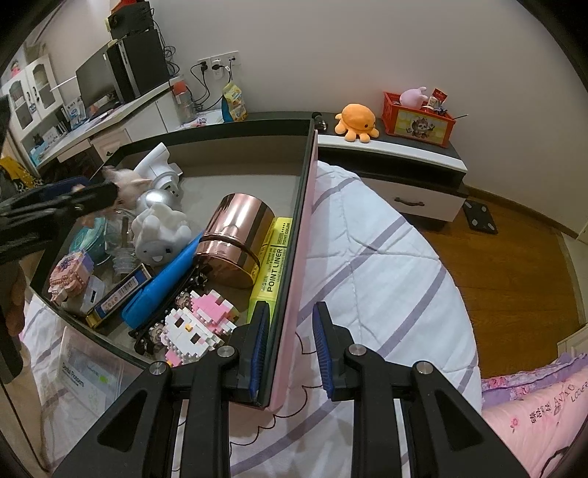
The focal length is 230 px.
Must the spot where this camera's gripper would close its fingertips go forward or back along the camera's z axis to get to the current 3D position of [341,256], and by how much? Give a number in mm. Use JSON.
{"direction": "forward", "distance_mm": 41}

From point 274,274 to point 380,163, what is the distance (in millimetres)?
893

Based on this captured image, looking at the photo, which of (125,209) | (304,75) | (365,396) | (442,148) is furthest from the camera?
(304,75)

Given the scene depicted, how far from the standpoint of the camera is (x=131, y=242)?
170 millimetres

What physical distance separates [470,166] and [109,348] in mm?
1660

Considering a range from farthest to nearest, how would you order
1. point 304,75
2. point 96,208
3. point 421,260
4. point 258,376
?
1. point 304,75
2. point 421,260
3. point 96,208
4. point 258,376

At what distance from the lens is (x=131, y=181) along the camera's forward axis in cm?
18.1

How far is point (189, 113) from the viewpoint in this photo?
100.0 cm

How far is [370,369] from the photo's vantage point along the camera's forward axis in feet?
0.213

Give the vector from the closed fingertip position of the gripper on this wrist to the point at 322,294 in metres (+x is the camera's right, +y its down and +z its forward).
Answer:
(0.022, -0.007, 0.025)

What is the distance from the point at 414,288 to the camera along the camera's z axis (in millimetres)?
148

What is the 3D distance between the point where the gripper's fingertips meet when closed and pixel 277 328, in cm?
3.9

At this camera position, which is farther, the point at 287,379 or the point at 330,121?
the point at 330,121

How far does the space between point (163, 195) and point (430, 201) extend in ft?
3.517

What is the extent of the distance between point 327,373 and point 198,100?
1429 mm

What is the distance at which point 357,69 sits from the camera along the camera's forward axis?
2.575 feet

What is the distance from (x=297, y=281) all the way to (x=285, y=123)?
6.43 inches

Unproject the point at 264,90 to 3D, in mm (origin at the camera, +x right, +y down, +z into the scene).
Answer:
(-130, -848, 965)

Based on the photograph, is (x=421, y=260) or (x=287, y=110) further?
(x=287, y=110)

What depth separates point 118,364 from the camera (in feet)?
0.428

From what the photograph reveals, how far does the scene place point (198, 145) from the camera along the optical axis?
23.0 cm

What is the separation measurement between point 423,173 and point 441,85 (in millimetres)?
533

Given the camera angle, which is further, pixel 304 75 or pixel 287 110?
pixel 287 110

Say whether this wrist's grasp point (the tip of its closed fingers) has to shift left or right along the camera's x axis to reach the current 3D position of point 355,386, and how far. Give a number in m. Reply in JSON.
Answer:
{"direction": "right", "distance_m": 0.020}

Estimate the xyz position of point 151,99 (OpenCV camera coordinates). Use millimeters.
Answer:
(-671, -744, 761)

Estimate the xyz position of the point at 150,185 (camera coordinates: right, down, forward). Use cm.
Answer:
(-14.4, -7.0, 19.7)

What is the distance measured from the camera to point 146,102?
0.743 m
